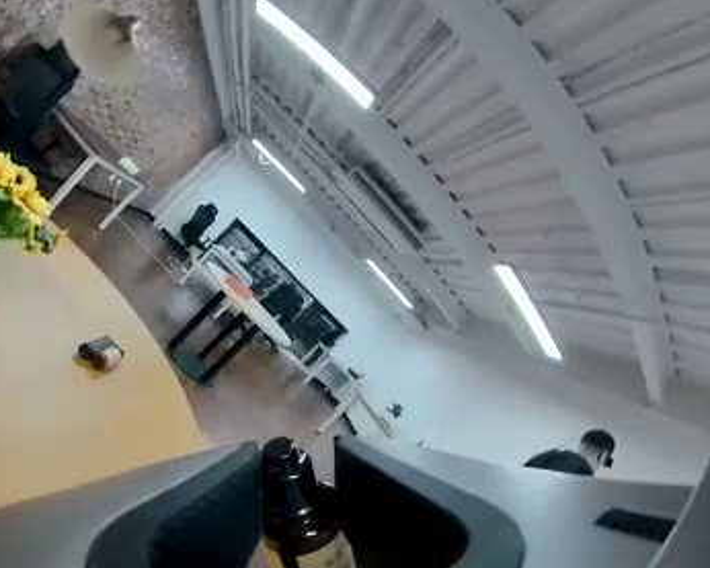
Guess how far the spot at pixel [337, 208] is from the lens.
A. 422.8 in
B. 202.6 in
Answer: B.
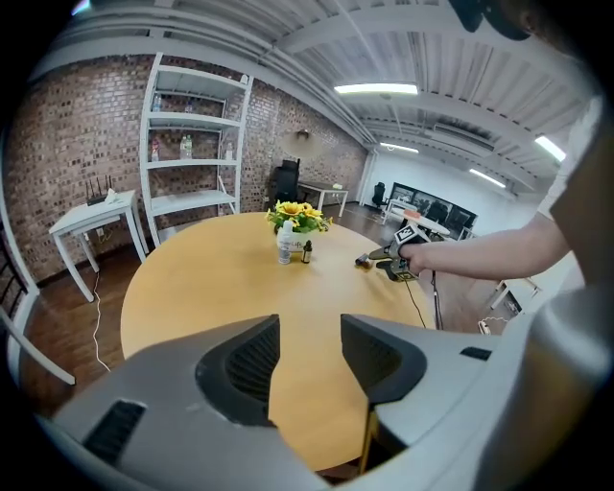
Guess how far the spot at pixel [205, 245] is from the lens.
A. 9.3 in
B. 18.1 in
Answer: B.
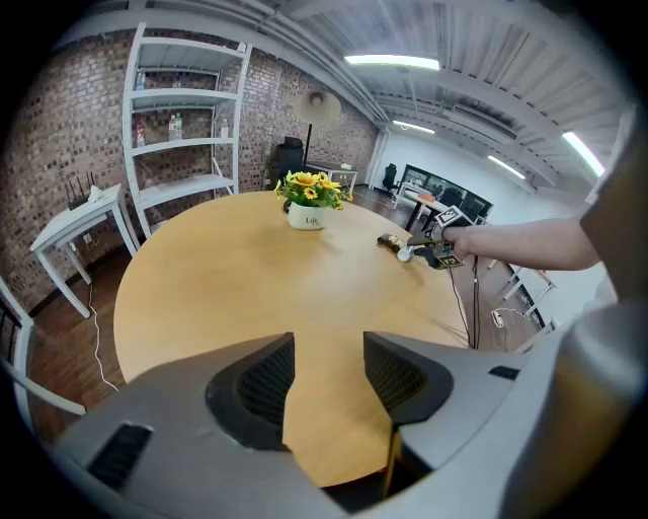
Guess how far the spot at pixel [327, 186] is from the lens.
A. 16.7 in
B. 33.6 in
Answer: A.
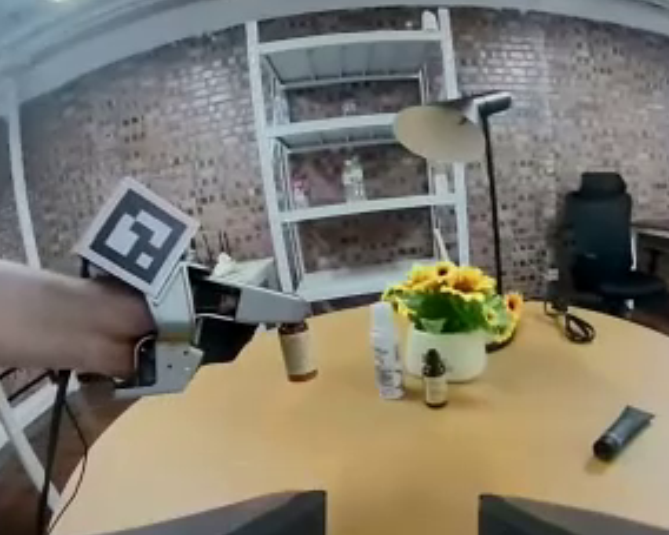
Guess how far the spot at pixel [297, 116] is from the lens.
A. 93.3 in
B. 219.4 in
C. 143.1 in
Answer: A.
